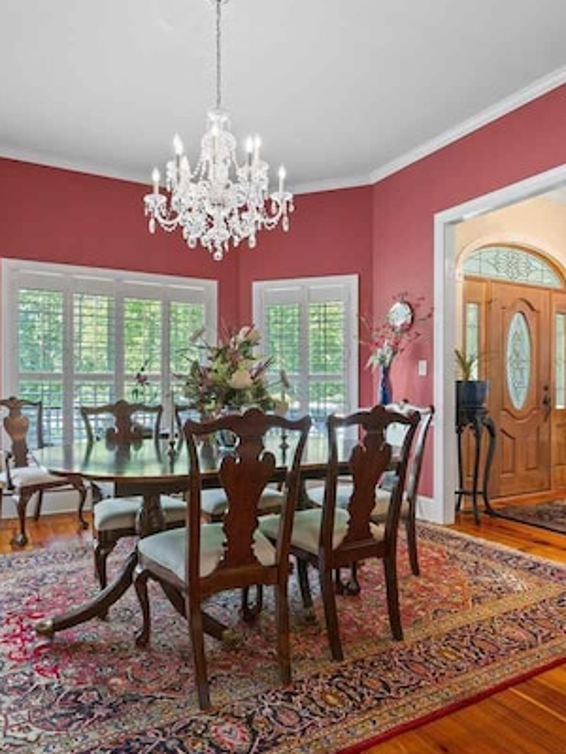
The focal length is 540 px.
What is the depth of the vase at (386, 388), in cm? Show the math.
Edge pixels: (385, 366), (385, 405)
Actual size ≈ 32.6 cm
Size in the image = 405 − 366 = 39 px
Distance = focal length × actual size / size in the image = 540 × 32.6 / 39 = 451.4 cm
